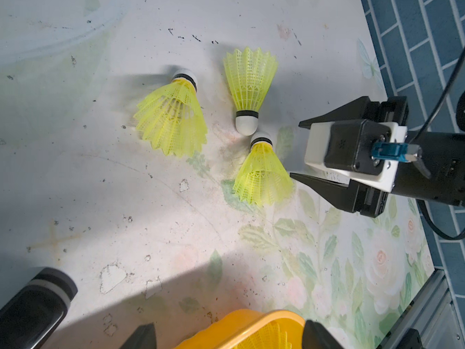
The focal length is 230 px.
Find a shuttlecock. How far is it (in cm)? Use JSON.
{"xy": [172, 125], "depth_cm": 22.4}
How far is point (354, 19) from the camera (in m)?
0.493
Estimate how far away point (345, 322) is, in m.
0.337
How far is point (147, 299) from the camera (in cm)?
20.2
